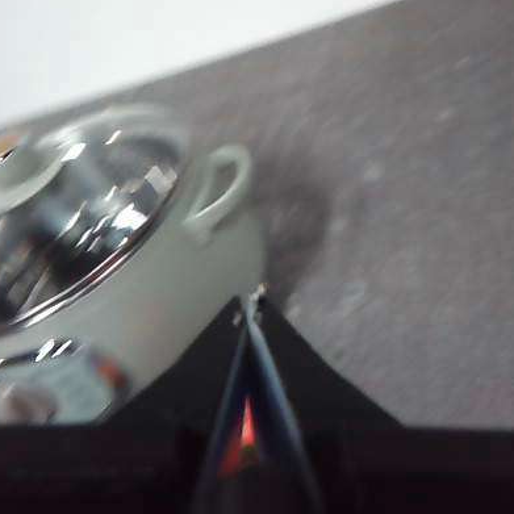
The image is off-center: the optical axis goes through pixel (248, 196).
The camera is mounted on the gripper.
Operator: Give me the position of the lid, taking the gripper's closed fingertip point as the reference, in millimetres along the camera axes (x right, y up, z forward).
Robot: [-198, -33, 383]
